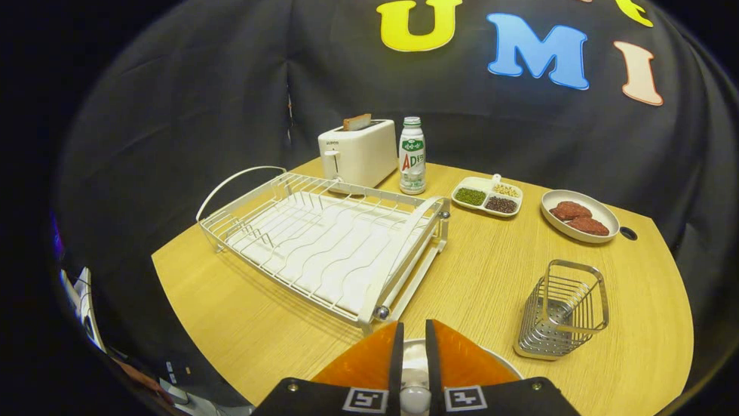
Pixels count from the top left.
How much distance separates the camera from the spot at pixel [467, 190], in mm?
Around 537 mm
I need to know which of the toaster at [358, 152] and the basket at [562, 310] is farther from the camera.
The toaster
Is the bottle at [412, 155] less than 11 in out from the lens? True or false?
False
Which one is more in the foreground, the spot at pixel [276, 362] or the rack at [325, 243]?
The spot at pixel [276, 362]
